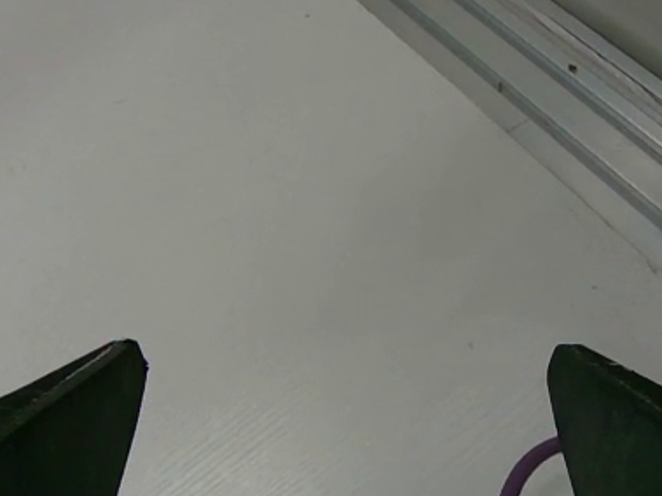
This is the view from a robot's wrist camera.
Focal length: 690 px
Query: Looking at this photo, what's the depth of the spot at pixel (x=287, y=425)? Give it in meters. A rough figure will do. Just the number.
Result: 0.38
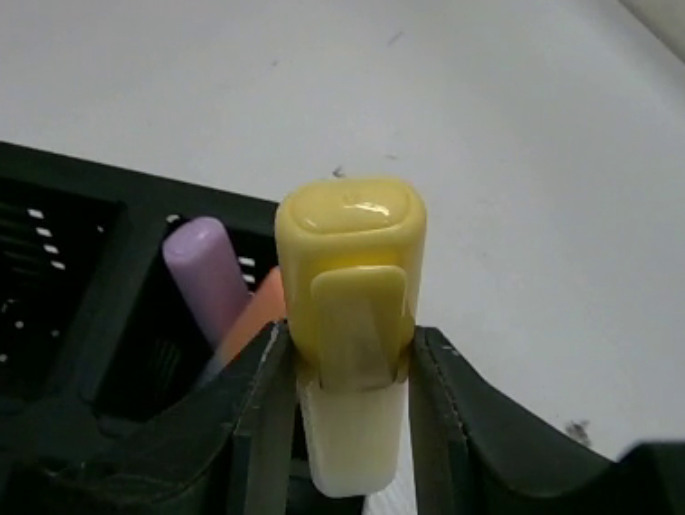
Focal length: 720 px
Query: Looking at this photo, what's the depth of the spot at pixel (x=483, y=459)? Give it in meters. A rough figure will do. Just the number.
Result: 0.08
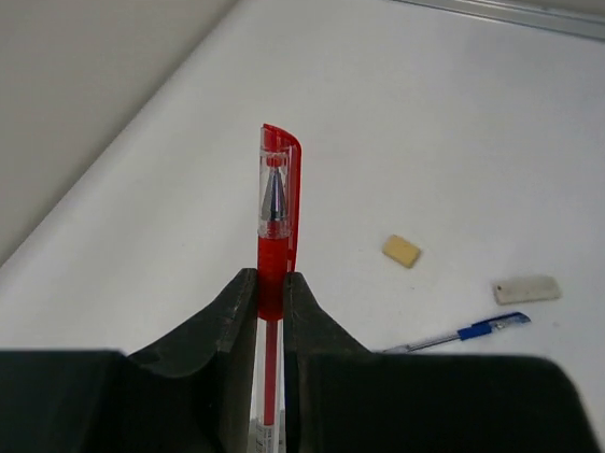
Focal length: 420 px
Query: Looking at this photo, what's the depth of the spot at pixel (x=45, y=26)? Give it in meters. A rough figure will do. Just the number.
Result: 0.49
